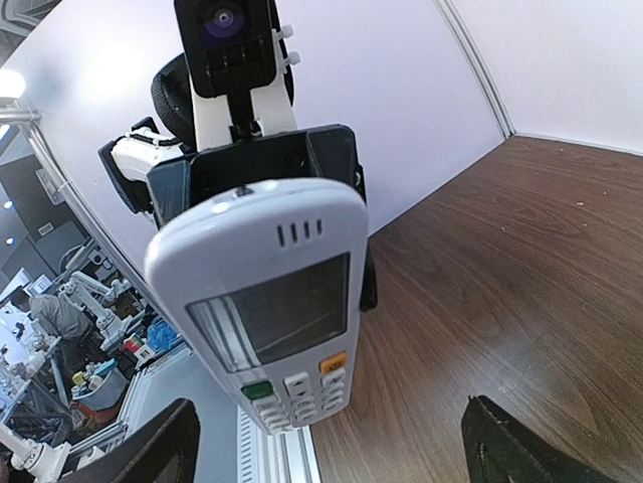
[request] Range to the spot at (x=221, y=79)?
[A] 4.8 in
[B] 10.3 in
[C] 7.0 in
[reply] A
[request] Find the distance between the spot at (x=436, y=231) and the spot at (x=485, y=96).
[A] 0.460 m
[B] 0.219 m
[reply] A
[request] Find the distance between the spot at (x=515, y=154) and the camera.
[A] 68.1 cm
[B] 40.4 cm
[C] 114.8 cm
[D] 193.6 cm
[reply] A
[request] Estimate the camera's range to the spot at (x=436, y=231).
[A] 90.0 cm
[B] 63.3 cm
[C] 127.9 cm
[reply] B
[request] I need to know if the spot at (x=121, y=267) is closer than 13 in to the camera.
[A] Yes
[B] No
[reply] B
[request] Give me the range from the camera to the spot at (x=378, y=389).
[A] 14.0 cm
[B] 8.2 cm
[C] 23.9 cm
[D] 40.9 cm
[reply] D
